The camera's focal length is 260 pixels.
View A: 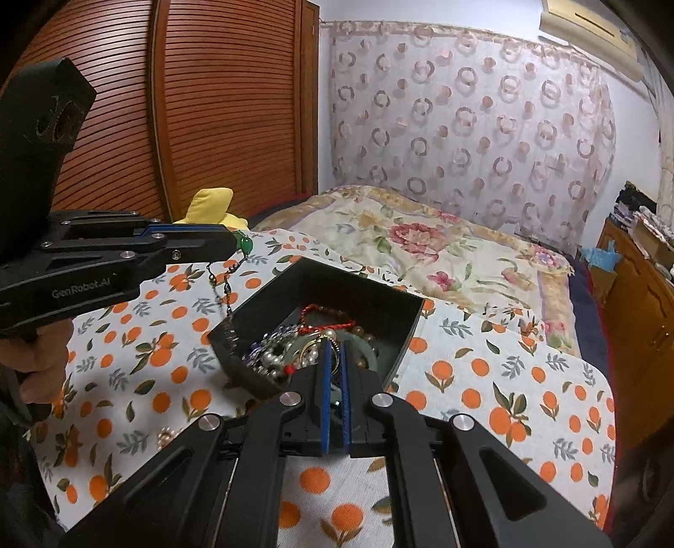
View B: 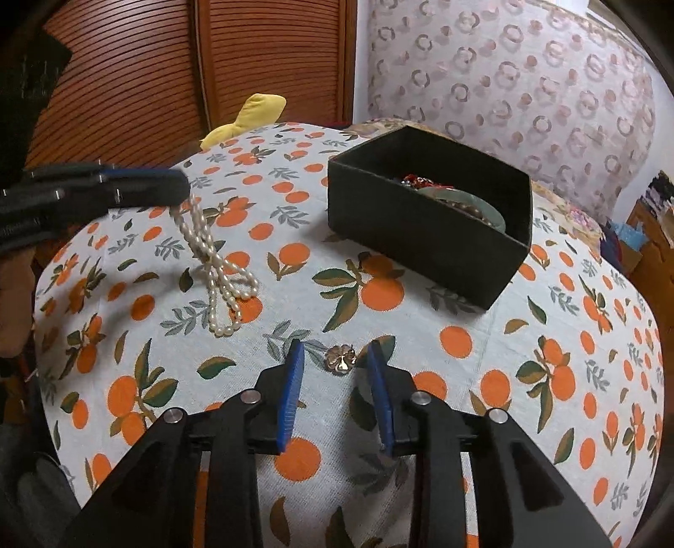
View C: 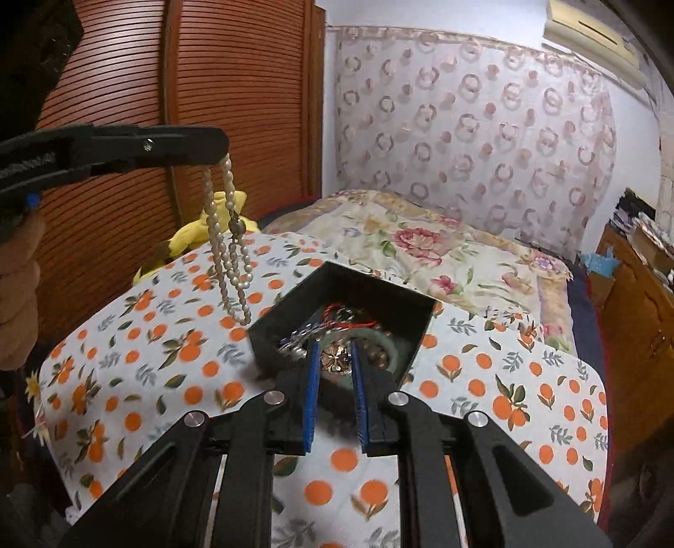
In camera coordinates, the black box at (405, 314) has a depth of 25.9 cm.
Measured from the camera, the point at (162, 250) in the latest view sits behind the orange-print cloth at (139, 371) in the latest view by 28.1 cm.
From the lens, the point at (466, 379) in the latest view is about 23.0 cm away.
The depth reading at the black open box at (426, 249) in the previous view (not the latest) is 14.9 cm.
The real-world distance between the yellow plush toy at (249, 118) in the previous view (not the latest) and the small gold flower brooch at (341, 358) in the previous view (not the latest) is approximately 56.9 cm.
